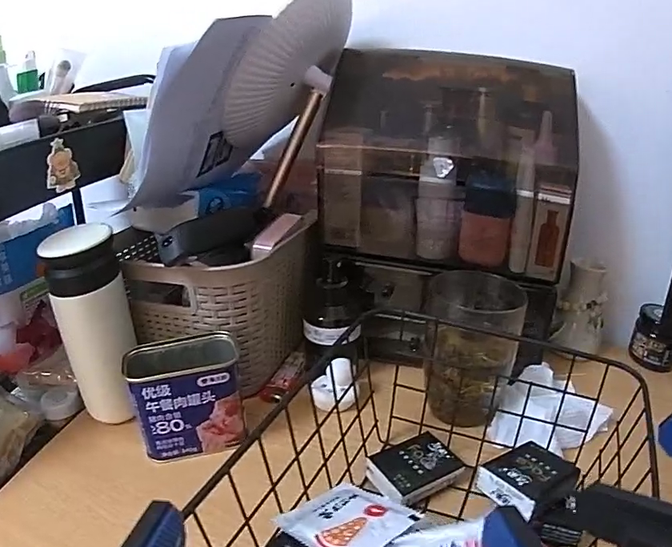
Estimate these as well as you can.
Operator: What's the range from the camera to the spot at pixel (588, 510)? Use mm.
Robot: 122 millimeters
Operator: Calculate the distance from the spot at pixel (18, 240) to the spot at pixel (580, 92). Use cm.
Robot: 70.1 centimeters
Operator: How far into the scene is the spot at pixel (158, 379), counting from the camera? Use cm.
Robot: 33.9 centimeters
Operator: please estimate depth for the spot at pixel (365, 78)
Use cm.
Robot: 46.3 centimeters
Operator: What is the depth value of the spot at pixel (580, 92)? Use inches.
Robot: 19.0 inches
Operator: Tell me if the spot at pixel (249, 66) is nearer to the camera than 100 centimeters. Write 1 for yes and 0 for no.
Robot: 1
